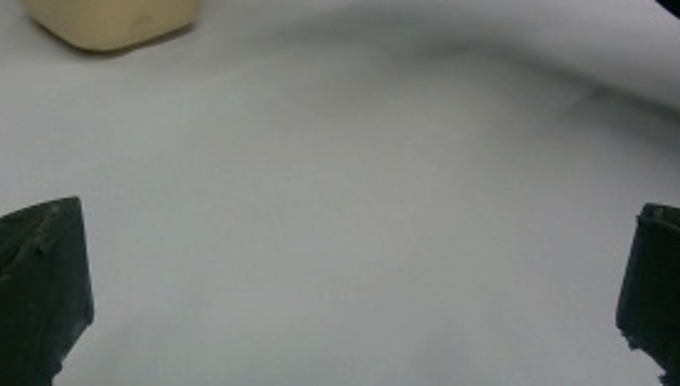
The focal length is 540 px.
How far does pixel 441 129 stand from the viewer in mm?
274

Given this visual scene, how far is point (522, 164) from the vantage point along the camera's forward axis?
26.3 cm

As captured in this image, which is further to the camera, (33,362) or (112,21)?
(112,21)

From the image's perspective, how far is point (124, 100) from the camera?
0.255 meters

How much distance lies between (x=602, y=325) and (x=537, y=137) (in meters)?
0.114

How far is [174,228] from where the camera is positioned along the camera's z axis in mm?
199

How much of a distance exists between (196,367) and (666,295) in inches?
4.97

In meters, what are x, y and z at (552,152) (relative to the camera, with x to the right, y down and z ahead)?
(0.105, -0.020, 0.274)

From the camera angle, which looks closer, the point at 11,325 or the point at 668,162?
the point at 11,325

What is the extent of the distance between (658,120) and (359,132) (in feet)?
0.581

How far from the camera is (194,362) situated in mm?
161

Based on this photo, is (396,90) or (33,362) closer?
(33,362)

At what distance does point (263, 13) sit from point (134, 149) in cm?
15.6

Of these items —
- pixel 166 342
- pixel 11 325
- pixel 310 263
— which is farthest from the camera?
pixel 310 263

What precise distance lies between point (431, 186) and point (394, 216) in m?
0.028

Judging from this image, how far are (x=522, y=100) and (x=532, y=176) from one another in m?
0.070

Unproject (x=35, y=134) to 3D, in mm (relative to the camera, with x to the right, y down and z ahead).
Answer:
(-134, -26, 227)

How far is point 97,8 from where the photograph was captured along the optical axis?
0.259m

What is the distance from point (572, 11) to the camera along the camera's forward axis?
417 millimetres

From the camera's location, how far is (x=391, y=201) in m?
0.229

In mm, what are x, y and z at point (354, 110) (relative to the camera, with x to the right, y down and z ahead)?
(7, -42, 277)

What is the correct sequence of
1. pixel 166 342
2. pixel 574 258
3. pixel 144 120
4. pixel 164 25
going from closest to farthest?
pixel 166 342 < pixel 574 258 < pixel 144 120 < pixel 164 25

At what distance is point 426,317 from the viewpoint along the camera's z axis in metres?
0.187
